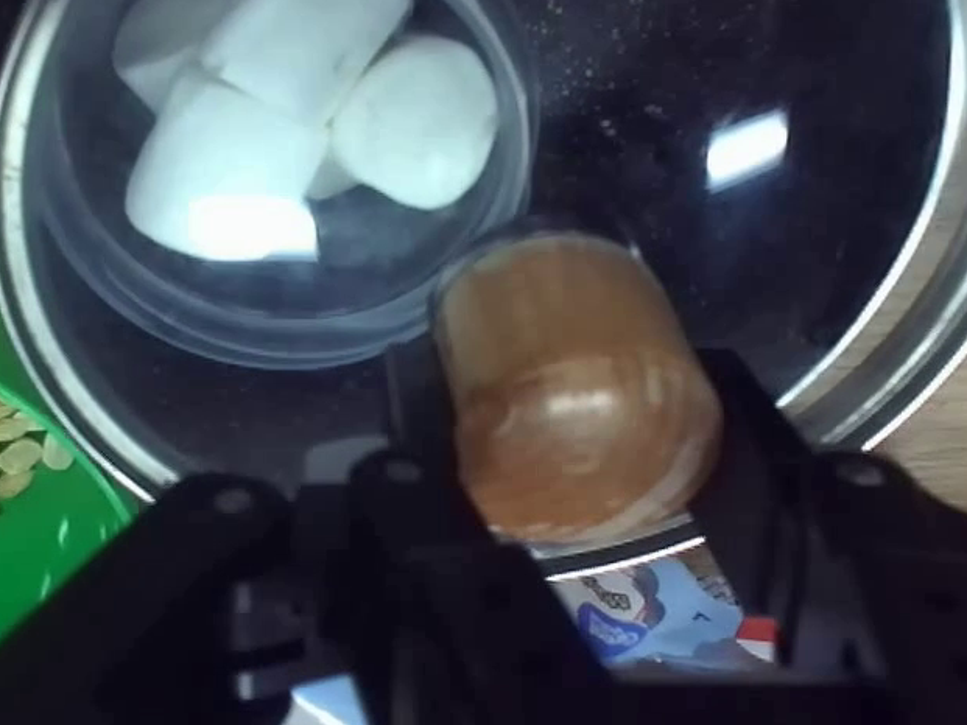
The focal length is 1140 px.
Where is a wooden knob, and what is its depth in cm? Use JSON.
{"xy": [572, 386], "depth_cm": 14.8}
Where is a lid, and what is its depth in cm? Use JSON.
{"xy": [847, 89], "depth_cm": 19.1}
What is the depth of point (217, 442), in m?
0.21
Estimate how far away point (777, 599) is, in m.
0.14
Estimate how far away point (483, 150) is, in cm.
20.3
